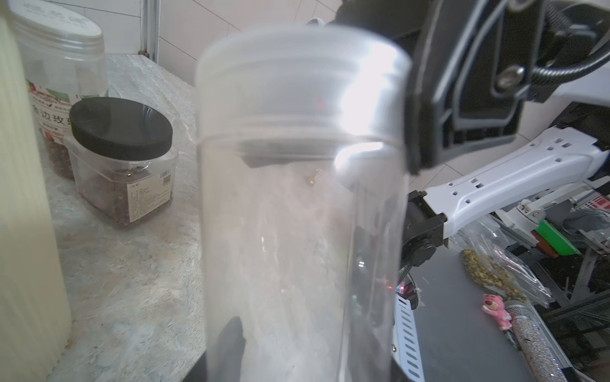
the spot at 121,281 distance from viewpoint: 220mm
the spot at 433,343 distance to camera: 347mm
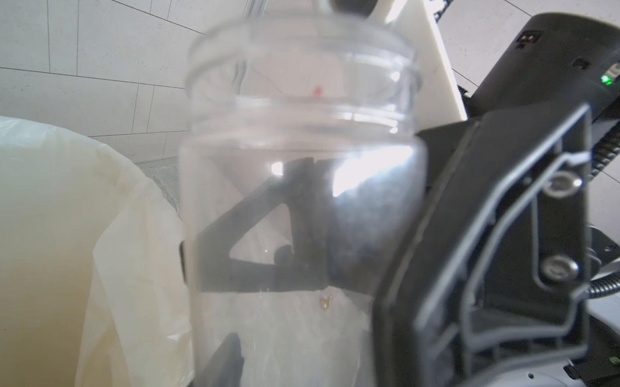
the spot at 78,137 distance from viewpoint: 189mm
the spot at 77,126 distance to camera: 465mm
